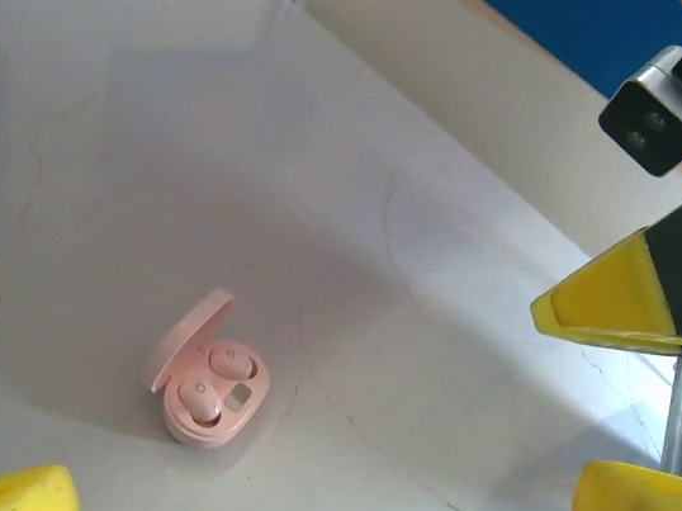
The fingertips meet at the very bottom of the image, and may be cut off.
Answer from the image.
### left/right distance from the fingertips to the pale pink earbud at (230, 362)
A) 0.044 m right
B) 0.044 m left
B)

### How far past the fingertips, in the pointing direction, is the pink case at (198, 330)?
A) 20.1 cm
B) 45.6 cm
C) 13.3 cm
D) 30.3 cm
C)

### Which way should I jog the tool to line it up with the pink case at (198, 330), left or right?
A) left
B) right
A)

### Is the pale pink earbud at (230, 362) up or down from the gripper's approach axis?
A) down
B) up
A)

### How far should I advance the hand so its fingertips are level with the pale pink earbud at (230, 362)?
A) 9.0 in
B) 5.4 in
B)

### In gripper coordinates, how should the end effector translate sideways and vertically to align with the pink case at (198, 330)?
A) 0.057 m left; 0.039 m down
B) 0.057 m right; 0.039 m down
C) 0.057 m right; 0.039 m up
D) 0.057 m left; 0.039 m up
A)

